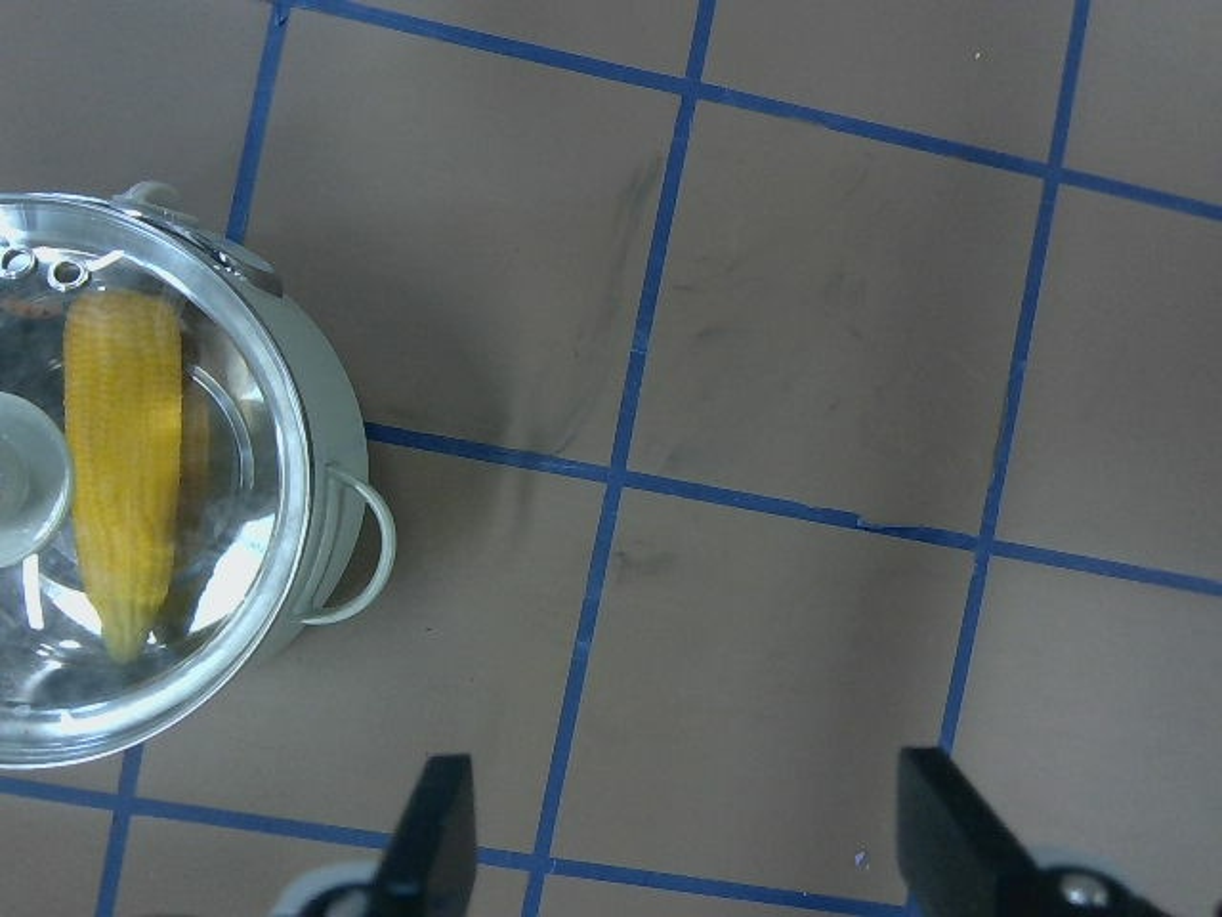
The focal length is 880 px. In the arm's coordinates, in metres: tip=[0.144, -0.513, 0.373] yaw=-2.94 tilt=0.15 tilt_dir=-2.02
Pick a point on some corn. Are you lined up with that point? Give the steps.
Corn: at (121, 459)
Where the gripper would land: (581, 572)
Gap right in the picture ≈ -0.221 m
Gap up in the picture ≈ 0.068 m
Picture right, in the arm's axes = (cos(yaw), sin(yaw)) = (cos(-2.94), sin(-2.94)) = (-0.980, -0.200)
Picture up, in the arm's axes = (-sin(yaw), cos(yaw)) = (0.200, -0.980)
Move = gap right × picture right + gap up × picture up = -0.221 × (-0.980, -0.200) + 0.068 × (0.200, -0.980) = (0.230, -0.022) m
Goal = tip + move = (0.144, -0.513) + (0.230, -0.022) = (0.374, -0.535) m
Length of the move = √(0.230² + (-0.022)²) = 0.231 m
Lined up (within 0.02 m)? 0.231 ≥ 0.02, so no
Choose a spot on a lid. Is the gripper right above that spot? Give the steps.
Lid: at (230, 556)
Where the gripper would land: (581, 572)
Gap right in the picture ≈ -0.187 m
Gap up in the picture ≈ 0.017 m
Picture right, in the arm's axes = (cos(yaw), sin(yaw)) = (cos(-2.94), sin(-2.94)) = (-0.980, -0.200)
Picture up, in the arm's axes = (-sin(yaw), cos(yaw)) = (0.200, -0.980)
Move = gap right × picture right + gap up × picture up = -0.187 × (-0.980, -0.200) + 0.017 × (0.200, -0.980) = (0.187, 0.021) m
Goal = tip + move = (0.144, -0.513) + (0.187, 0.021) = (0.331, -0.492) m
Length of the move = √(0.187² + 0.021²) = 0.188 m
Lined up (within 0.02 m)? 0.188 ≥ 0.02, so no
